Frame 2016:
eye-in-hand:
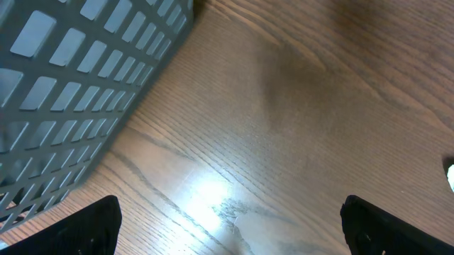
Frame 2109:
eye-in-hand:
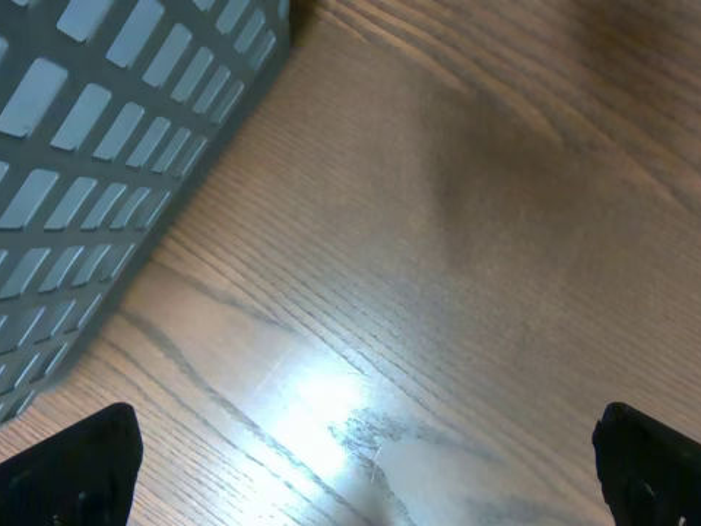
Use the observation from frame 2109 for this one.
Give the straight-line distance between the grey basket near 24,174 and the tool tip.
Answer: 0.149 m
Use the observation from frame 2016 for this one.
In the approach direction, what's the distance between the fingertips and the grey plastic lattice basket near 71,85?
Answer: 0.095 m
